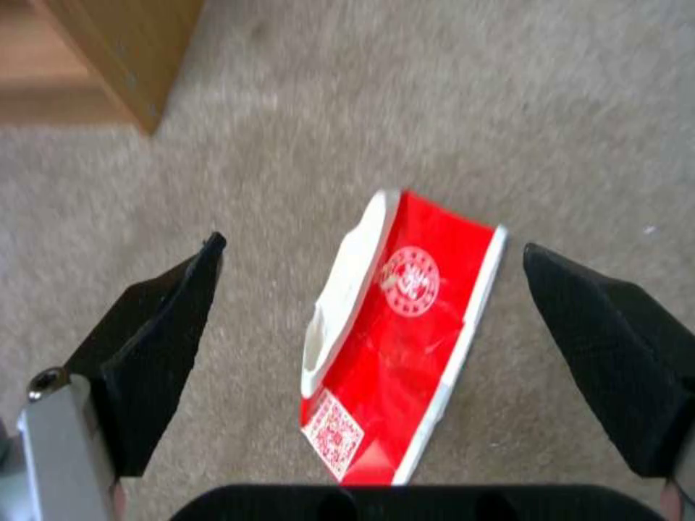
Going straight from the red-and-white carton at (395, 339) to the point at (549, 227) covers 11.5 cm.
Between the point at (397, 50) and the point at (599, 120), the distance is 16.6 cm.
A straight line from the point at (431, 238) to the point at (515, 145) would be 8.2 cm long.
The range from the camera to the red-and-white carton at (395, 339) is 23.3 cm.
As far as I can tell, the point at (431, 238) is 24.8 cm from the camera.
